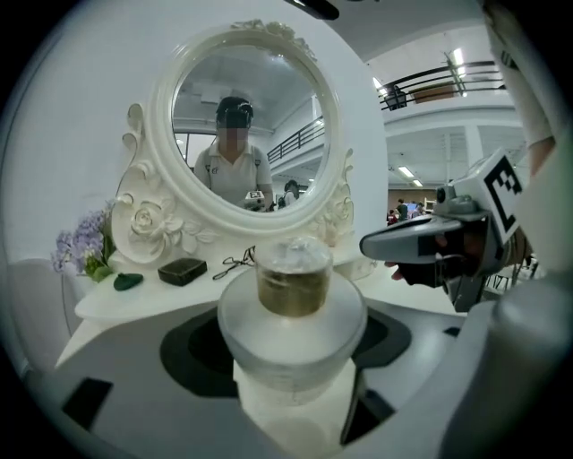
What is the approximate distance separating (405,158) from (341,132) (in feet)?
14.035

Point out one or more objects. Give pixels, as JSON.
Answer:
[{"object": "ornate white oval mirror", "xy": [246, 134]}]

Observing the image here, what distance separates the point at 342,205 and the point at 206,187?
0.391 metres

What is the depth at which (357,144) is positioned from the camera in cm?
47.8

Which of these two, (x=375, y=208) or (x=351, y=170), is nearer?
(x=351, y=170)

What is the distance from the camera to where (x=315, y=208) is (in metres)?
0.362

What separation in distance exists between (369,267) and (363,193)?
1.133ft

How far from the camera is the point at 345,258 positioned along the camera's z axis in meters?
0.305

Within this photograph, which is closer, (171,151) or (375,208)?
(171,151)

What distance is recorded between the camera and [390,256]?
116mm

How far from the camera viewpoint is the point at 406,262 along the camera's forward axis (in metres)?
0.104

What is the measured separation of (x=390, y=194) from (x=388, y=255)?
5794 mm

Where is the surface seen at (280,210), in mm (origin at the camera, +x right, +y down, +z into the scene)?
(-17, -48, 325)

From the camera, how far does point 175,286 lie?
16.0cm

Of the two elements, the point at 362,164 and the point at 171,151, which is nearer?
the point at 171,151

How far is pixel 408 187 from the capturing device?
12.765ft

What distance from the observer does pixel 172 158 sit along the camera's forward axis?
0.583 ft

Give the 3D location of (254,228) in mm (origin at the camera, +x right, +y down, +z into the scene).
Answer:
(-69, -4, 278)
